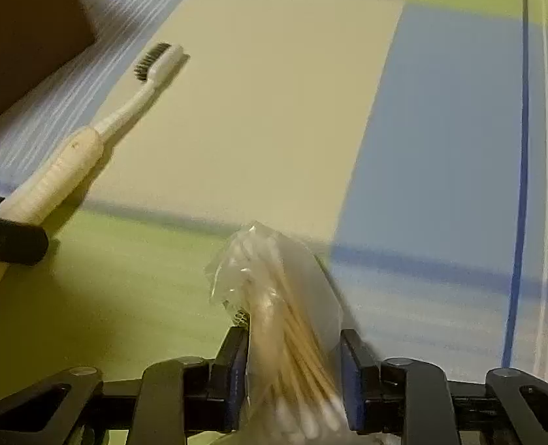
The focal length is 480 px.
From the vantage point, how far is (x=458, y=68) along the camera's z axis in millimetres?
233

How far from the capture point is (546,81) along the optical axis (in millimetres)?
220

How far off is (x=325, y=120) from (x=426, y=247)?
0.079m

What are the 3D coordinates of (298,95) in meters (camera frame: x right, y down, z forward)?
(0.012, -0.063, 0.238)

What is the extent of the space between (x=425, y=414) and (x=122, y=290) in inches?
6.10

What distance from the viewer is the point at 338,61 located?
0.808 ft

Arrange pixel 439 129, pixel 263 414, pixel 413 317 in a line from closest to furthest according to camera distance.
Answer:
pixel 263 414
pixel 413 317
pixel 439 129

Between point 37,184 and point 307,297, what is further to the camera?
point 37,184

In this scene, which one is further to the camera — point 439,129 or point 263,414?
point 439,129

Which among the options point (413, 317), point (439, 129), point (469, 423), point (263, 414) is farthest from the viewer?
point (439, 129)

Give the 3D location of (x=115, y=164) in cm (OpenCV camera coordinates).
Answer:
(-7.9, -2.8, 23.4)

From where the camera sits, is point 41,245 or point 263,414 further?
point 41,245

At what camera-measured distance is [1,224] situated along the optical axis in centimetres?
18.2

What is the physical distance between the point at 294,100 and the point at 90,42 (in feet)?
0.494

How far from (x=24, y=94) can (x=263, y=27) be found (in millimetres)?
156

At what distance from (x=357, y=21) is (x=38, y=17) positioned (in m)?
0.188

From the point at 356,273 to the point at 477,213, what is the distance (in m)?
0.057

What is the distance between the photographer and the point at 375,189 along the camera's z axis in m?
0.205

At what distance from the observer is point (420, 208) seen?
0.197m

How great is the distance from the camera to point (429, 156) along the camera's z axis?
0.685 ft

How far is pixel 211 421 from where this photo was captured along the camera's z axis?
0.091 metres

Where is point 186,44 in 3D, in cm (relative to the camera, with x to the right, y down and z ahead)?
(-5.2, -10.5, 27.3)

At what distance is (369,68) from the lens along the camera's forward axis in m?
0.241
